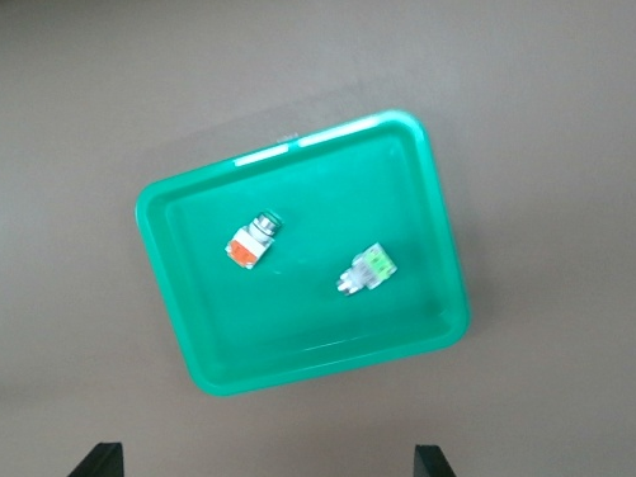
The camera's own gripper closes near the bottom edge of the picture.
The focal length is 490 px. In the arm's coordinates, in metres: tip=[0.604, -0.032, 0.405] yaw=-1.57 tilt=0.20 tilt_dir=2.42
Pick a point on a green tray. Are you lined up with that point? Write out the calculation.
Green tray: at (351, 187)
Where the gripper would land: (341, 238)
Offset right in the image: about 0.011 m
Offset up in the image: about 0.058 m
Image right, in the arm's axes = (cos(yaw), sin(yaw)) = (cos(-1.57), sin(-1.57)) = (0.001, -1.000)
Image up, in the arm's axes = (-sin(yaw), cos(yaw)) = (1.000, 0.001)
Move = offset right * image right + offset up * image up = 0.011 * (0.001, -1.000) + 0.058 * (1.000, 0.001) = (0.058, -0.011) m
New position = tip + move = (0.604, -0.032) + (0.058, -0.011) = (0.662, -0.043) m
Distance to move = sqrt(0.058^2 + (-0.011)^2) = 0.059 m
Lined up (within 0.02 m)? 0.059 >= 0.02, so no
